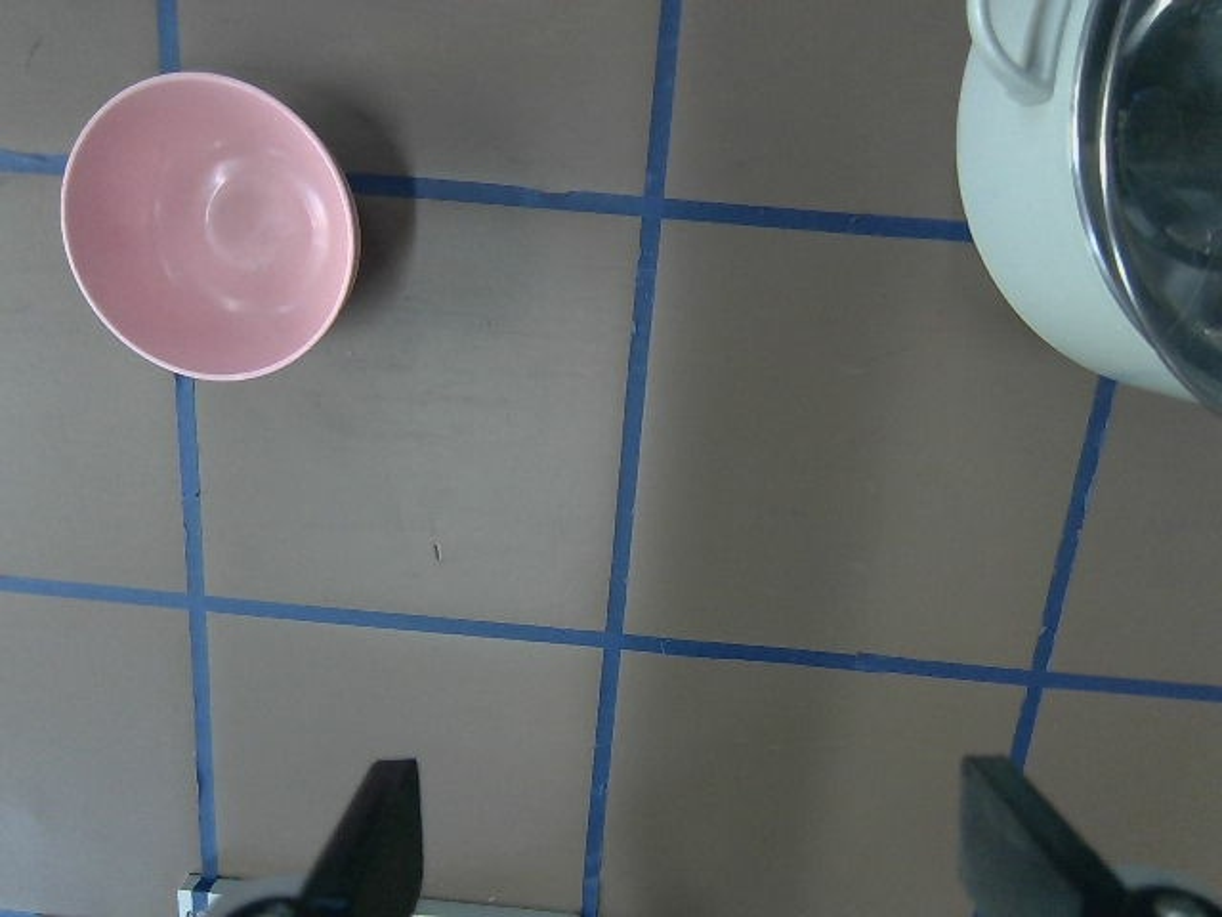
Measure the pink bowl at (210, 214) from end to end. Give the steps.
True size ≈ 13.1 cm
Edges: (107, 325), (306, 127)
Apparent size = sqrt((306 - 107)^2 + (325 - 127)^2) = 281 px
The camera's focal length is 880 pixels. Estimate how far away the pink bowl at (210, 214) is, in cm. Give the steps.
Depth = focal length * true size / apparent size = 880 * 13.1 / 281 = 41.0 cm
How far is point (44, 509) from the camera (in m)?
0.498
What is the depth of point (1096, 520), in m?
0.472
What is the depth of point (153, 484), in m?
0.491
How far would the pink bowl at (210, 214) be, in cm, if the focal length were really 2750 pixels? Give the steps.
Depth = focal length * true size / apparent size = 2750 * 13.1 / 281 = 128.2 cm
